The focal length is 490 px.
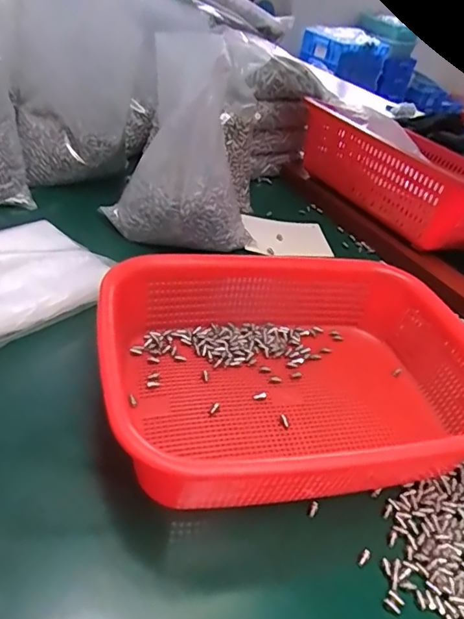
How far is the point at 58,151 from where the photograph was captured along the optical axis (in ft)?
1.779

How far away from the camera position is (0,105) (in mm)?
494

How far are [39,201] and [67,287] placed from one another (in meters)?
0.197

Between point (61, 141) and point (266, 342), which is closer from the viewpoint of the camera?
point (266, 342)

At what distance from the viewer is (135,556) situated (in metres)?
0.301

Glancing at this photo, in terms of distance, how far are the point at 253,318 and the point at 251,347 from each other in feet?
0.120

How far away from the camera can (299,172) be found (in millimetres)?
744

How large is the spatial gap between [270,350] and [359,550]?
0.566 feet

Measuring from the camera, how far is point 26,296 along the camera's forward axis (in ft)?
1.325

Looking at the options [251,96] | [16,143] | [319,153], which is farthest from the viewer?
[319,153]

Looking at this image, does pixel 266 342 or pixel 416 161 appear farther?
pixel 416 161

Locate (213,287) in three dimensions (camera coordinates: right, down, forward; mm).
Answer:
(-16, -19, 422)

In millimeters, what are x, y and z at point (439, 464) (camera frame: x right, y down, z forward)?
(152, 114, 358)

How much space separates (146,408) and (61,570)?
0.376ft

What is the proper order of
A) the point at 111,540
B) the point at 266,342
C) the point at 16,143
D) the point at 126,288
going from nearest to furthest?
the point at 111,540
the point at 126,288
the point at 266,342
the point at 16,143

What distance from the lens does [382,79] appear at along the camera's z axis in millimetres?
2509

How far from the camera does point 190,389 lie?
0.377m

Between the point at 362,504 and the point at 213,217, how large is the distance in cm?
30.7

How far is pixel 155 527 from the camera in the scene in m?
0.310

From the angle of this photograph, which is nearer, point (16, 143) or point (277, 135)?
point (16, 143)

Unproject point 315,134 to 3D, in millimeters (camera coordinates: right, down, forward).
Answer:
(114, -239, 670)

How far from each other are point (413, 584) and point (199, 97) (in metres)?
0.392

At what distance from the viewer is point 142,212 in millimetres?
500
